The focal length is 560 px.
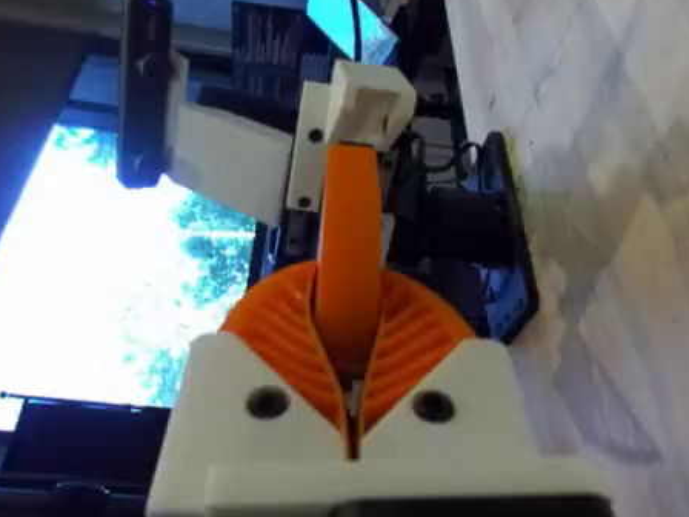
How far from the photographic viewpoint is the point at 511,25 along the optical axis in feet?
1.816

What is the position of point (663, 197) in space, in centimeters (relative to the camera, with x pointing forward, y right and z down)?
(30.1, 16.9, -3.2)

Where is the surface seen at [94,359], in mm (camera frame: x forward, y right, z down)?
(2720, -1215, 490)

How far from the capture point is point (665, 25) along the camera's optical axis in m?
0.317

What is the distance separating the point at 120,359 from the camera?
2765 millimetres

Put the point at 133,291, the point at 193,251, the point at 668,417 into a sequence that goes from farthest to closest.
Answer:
the point at 193,251
the point at 133,291
the point at 668,417

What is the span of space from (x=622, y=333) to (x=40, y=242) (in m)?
3.073

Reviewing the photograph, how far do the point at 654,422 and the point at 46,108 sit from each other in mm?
3512

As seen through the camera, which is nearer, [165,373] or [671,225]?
[671,225]

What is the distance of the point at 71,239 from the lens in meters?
2.934

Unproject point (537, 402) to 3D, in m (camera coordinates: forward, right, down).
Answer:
(0.411, 0.139, 0.104)

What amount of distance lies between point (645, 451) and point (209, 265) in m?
3.000

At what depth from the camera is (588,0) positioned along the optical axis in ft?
1.340

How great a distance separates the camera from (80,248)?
9.619 feet

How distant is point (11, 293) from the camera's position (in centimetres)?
270.3

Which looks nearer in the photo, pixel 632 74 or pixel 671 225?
pixel 671 225

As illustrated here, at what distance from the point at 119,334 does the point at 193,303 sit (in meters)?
0.402

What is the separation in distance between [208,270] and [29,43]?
177.1 centimetres

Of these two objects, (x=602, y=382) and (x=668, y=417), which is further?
(x=602, y=382)

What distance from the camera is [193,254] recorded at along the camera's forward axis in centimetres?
314.3

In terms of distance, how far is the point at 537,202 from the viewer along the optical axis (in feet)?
1.475

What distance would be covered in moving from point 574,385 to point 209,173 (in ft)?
0.897

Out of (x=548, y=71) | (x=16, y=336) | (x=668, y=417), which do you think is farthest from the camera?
(x=16, y=336)
